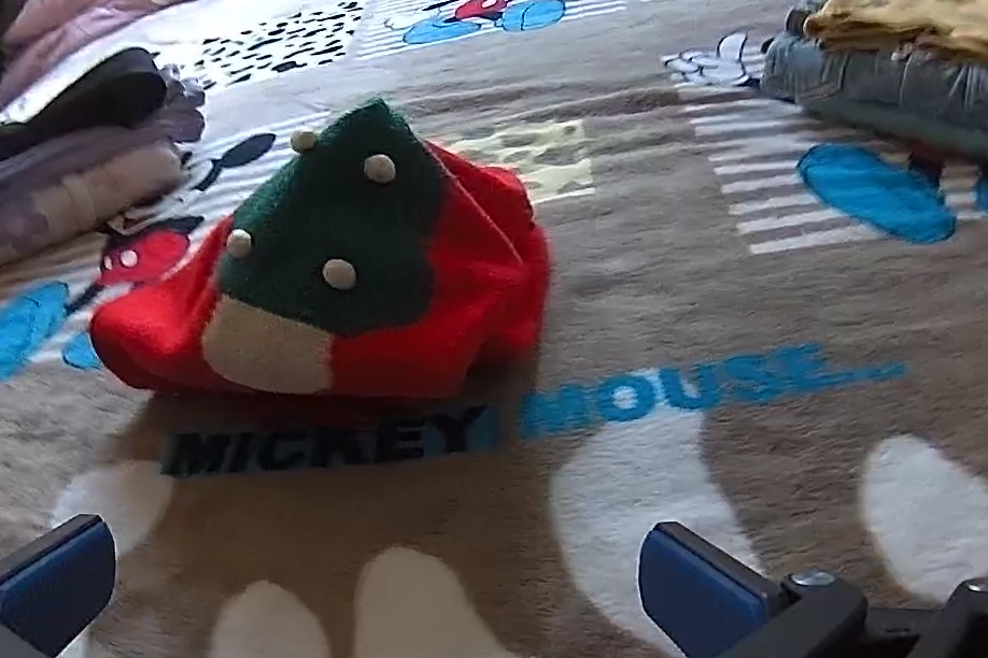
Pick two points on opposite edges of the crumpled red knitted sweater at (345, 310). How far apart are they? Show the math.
Real size ≈ 12.0 cm
Edge pixels: (248, 200), (424, 400)
Apparent size = √((424 − 248)² + (400 − 200)²) = 266 px
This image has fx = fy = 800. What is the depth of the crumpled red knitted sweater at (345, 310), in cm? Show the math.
Depth = focal length × real size ÷ apparent size = 800 × 12.0 ÷ 266 = 36.1 cm
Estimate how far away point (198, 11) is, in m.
1.378
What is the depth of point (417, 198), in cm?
34.4
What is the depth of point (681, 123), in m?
0.558
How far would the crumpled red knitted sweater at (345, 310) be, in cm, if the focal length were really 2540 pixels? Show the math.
Depth = focal length × real size ÷ apparent size = 2540 × 12.0 ÷ 266 = 114.6 cm
